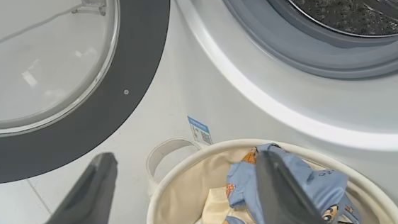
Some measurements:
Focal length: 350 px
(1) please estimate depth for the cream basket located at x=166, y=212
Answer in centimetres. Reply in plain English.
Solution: The camera is separated from the cream basket located at x=166, y=212 by 48.8 cm.
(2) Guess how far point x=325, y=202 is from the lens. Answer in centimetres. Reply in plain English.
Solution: Point x=325, y=202 is at a depth of 37.5 cm.
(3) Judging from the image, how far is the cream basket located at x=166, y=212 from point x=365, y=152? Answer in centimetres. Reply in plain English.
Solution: The direct distance between the cream basket located at x=166, y=212 and point x=365, y=152 works out to 26.8 cm.
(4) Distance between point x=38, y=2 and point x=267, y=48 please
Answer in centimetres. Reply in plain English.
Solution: The estimated distance from point x=267, y=48 to point x=38, y=2 is 29.8 cm.
